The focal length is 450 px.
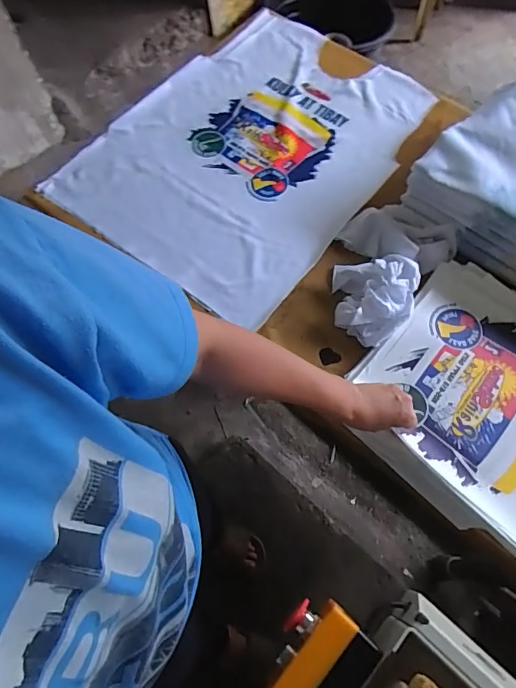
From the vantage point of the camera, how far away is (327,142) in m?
0.930

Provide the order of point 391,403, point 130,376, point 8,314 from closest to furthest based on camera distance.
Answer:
point 8,314 < point 130,376 < point 391,403

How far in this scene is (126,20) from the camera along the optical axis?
2.131 meters

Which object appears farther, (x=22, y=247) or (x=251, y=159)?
(x=251, y=159)

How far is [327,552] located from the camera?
1.202 metres

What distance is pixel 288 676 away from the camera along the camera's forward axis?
0.432m

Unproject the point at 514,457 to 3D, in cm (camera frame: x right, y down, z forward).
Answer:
(37.2, 16.4, 63.0)

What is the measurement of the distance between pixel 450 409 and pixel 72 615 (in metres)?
0.577

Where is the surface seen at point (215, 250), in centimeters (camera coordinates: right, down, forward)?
(-7.5, -16.7, 81.8)

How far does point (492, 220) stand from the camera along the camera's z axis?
73.7cm

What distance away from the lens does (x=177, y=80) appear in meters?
1.009

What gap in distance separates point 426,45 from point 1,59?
200.6cm

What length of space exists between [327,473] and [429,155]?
93.4cm

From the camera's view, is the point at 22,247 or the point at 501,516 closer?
the point at 22,247

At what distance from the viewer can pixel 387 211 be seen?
83.8 centimetres

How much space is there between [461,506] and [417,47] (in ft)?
8.190

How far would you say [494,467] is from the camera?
24.55 inches

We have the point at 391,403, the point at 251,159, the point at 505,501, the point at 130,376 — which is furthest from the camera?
the point at 251,159

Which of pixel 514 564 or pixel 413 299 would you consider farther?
pixel 514 564

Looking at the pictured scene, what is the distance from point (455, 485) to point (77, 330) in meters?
0.576

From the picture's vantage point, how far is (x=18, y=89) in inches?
64.41

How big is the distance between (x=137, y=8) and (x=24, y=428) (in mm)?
2517

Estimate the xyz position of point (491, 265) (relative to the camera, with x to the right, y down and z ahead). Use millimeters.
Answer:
(413, -139, 781)
